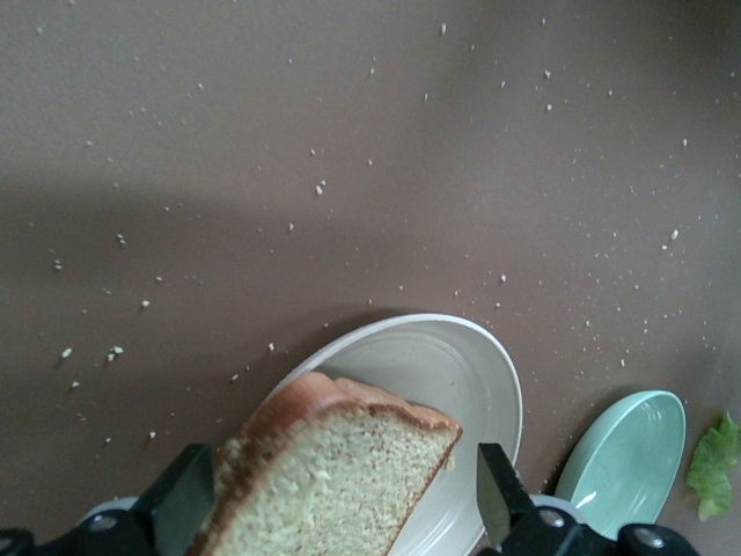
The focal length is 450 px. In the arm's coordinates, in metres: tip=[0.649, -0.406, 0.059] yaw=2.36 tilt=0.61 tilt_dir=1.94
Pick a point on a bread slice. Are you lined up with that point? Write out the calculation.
Bread slice: at (330, 466)
Spot straight below the gripper: (319, 421)
Gap right in the image ≈ 0.003 m
Gap up in the image ≈ -0.025 m
Image right, in the arm's axes = (cos(yaw), sin(yaw)) = (cos(2.36), sin(2.36)) = (-0.710, 0.704)
Image up, in the arm's axes = (-sin(yaw), cos(yaw)) = (-0.704, -0.710)
Move = gap right · image right + gap up · image up = 0.003 · (-0.710, 0.704) + (-0.025) · (-0.704, -0.710) = (0.015, 0.020) m
New position = tip + move = (0.649, -0.406) + (0.015, 0.020) = (0.664, -0.386) m
Distance to move = √(0.015² + 0.020²) = 0.025 m
Lined up (within 0.02 m)? 0.025 ≥ 0.02, so no
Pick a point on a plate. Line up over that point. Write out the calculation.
Plate: at (438, 361)
Spot straight below the gripper: (319, 421)
Gap right in the image ≈ 0.095 m
Gap up in the image ≈ -0.019 m (as if seen from straight overhead; perspective puts the point's pixel above the landing spot)
Image right, in the arm's axes = (cos(yaw), sin(yaw)) = (cos(2.36), sin(2.36)) = (-0.710, 0.704)
Image up, in the arm's axes = (-sin(yaw), cos(yaw)) = (-0.704, -0.710)
Move = gap right · image right + gap up · image up = 0.095 · (-0.710, 0.704) + (-0.019) · (-0.704, -0.710) = (-0.054, 0.080) m
New position = tip + move = (0.649, -0.406) + (-0.054, 0.080) = (0.595, -0.326) m
Distance to move = √((-0.054)² + 0.080²) = 0.097 m
Already lined up (within 0.02 m)? 0.097 ≥ 0.02, so no
